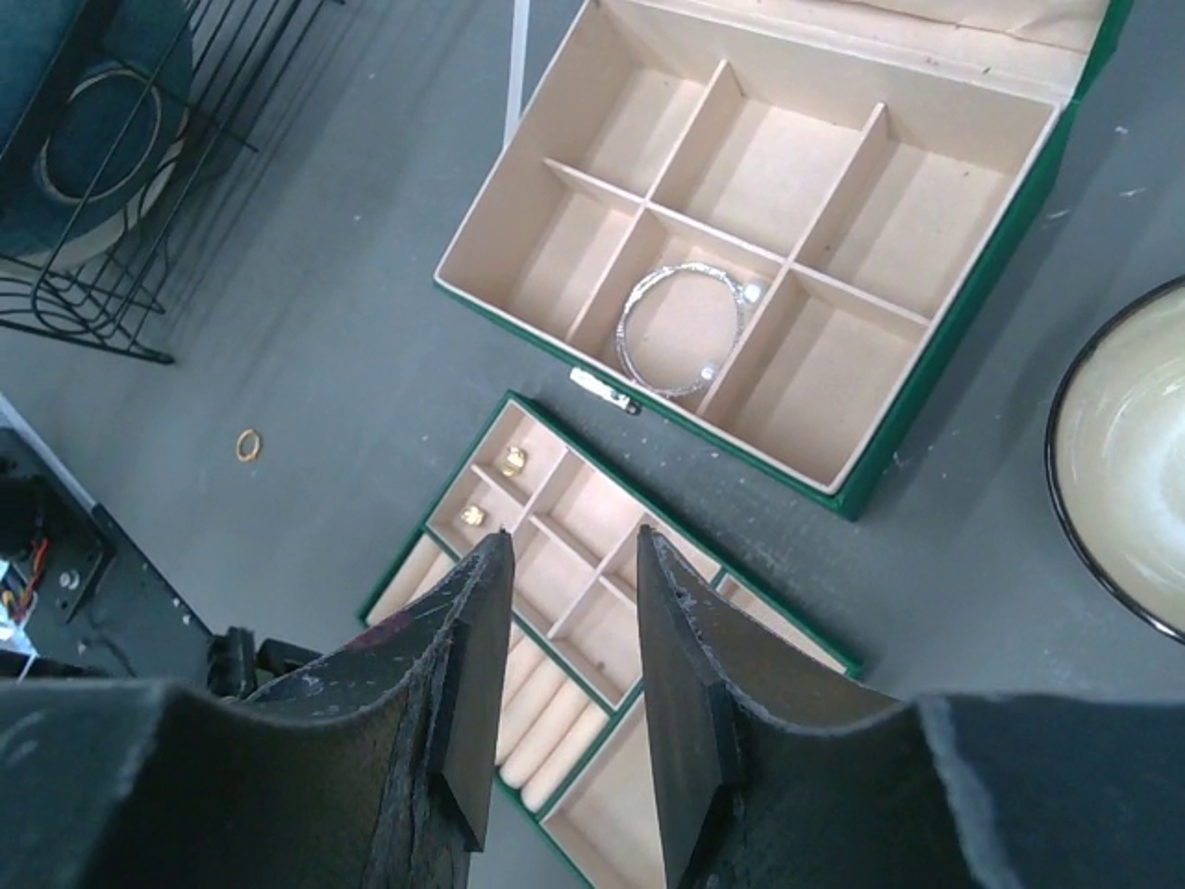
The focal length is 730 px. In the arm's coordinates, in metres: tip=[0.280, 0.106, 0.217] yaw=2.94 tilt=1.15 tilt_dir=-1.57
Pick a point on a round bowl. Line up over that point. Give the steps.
Round bowl: pixel (1117, 417)
Where the gripper would land: (753, 587)
Error right in the image ≈ 0.137 m
Error up in the image ≈ 0.057 m
Image right, in the arm's axes = (cos(yaw), sin(yaw)) = (cos(2.94), sin(2.94)) = (-0.980, 0.200)
Image up, in the arm's axes = (-sin(yaw), cos(yaw)) = (-0.200, -0.980)
Move = error right × image right + error up × image up = 0.137 × (-0.980, 0.200) + 0.057 × (-0.200, -0.980) = (-0.146, -0.028) m
Goal = tip + move = (0.280, 0.106) + (-0.146, -0.028) = (0.134, 0.078) m
Distance to move = √((-0.146)² + (-0.028)²) = 0.149 m
Already lined up (within 0.02 m)? 0.149 ≥ 0.02, so no
